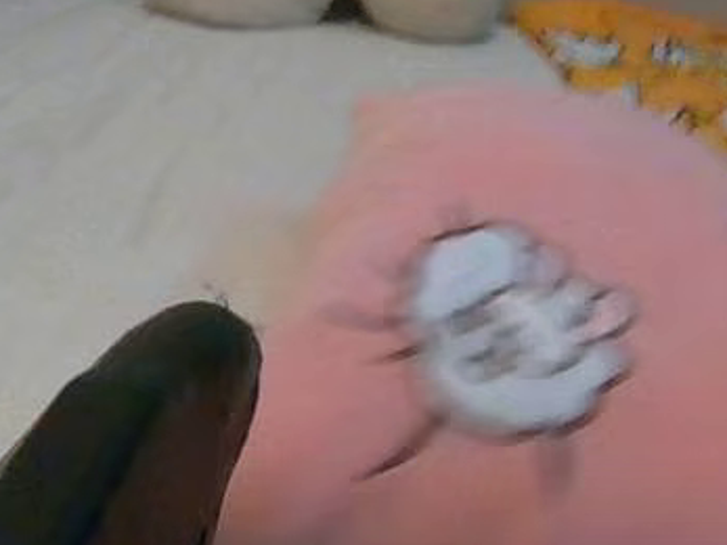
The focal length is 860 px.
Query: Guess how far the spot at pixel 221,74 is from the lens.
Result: 35 in
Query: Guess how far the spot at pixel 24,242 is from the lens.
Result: 21 in
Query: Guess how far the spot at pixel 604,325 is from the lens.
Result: 10 in
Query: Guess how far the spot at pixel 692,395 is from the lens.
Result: 9 in
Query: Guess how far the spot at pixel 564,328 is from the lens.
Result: 10 in
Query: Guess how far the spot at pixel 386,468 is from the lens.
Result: 9 in
